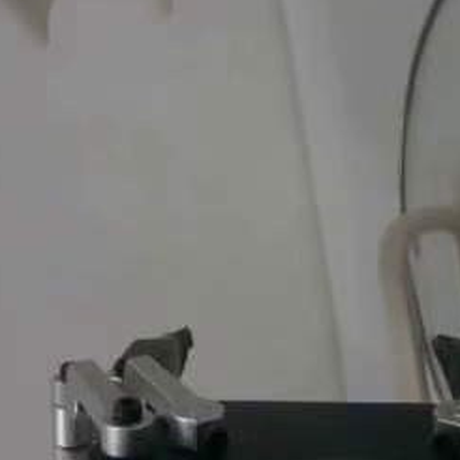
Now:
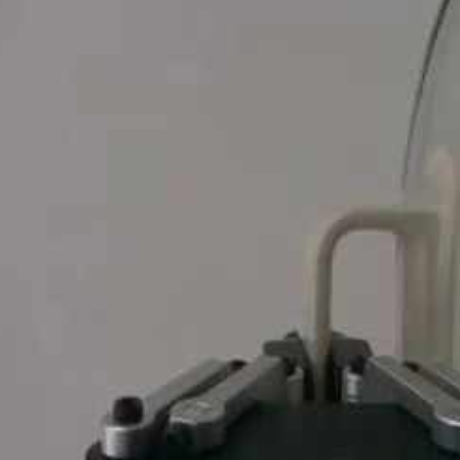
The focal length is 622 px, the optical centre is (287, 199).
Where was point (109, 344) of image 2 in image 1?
out of view
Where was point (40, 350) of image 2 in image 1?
out of view
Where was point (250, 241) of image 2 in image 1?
out of view
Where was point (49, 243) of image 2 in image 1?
out of view
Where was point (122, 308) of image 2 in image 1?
out of view
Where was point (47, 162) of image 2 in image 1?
out of view
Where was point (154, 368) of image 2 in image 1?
out of view
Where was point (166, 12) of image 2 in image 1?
out of view
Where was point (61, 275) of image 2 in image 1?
out of view
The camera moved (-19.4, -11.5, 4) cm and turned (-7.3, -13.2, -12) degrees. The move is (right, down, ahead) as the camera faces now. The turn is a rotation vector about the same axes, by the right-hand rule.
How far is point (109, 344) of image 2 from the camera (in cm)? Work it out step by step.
Match in image 1: out of view, so can't triangulate
Estimated depth ≈ 59.6 cm
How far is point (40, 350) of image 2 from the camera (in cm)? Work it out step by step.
Match in image 1: out of view, so can't triangulate
Estimated depth ≈ 60.5 cm
